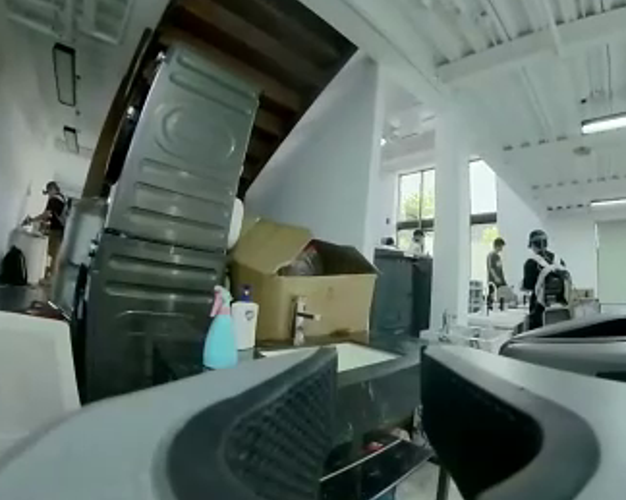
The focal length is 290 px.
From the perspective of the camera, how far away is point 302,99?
218.0cm

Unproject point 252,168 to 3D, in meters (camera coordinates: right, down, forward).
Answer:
(-0.570, -0.730, 2.625)

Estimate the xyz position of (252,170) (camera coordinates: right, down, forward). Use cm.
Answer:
(-56.9, -71.2, 262.4)

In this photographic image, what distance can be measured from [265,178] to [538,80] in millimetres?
2672

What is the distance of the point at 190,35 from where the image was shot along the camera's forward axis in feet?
5.27

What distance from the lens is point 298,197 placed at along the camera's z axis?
225.9cm

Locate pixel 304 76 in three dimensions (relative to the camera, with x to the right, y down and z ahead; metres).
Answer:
(-0.104, -1.285, 1.957)

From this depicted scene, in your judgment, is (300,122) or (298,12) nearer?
(298,12)

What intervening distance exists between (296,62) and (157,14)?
1.06m

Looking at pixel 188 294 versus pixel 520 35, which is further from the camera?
pixel 520 35

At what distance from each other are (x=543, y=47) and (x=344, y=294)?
2.10 metres

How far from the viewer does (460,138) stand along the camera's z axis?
2145 millimetres

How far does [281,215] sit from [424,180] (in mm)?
3735

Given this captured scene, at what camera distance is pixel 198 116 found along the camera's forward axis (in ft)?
3.72

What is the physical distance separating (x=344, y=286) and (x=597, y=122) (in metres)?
2.58

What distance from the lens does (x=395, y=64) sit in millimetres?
1782

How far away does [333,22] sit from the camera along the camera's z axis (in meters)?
1.50

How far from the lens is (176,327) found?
1.13 metres

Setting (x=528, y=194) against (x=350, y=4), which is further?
(x=528, y=194)

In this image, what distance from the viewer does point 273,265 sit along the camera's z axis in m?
1.16

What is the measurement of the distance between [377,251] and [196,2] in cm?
196.0

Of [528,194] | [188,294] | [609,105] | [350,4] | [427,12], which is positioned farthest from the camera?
[528,194]

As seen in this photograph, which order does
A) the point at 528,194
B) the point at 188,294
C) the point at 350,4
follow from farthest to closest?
1. the point at 528,194
2. the point at 350,4
3. the point at 188,294
